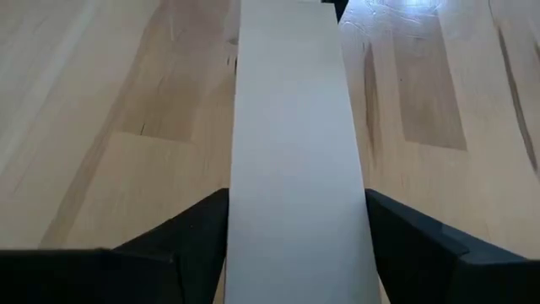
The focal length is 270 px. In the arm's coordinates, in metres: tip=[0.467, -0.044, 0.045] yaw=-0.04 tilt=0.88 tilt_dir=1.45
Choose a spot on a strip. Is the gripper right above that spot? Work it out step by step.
Strip: at (300, 261)
Going straight down, the gripper lands at: (297, 202)
Gap right in the picture ~ -0.001 m
Gap up in the picture ~ -0.023 m
Picture right, in the arm's axes = (cos(yaw), sin(yaw)) = (cos(-0.04), sin(-0.04)) = (0.999, -0.040)
Picture up, in the arm's axes = (-sin(yaw), cos(yaw)) = (0.040, 0.999)
Move = gap right * picture right + gap up * picture up = -0.001 * (0.999, -0.040) + (-0.023) * (0.040, 0.999) = (-0.002, -0.023) m
Target = tip + move = (0.467, -0.044) + (-0.002, -0.023) = (0.465, -0.067) m
Distance to move = sqrt((-0.002)**2 + (-0.023)**2) = 0.023 m
Lined up (within 0.02 m)? 0.023 >= 0.02, so no
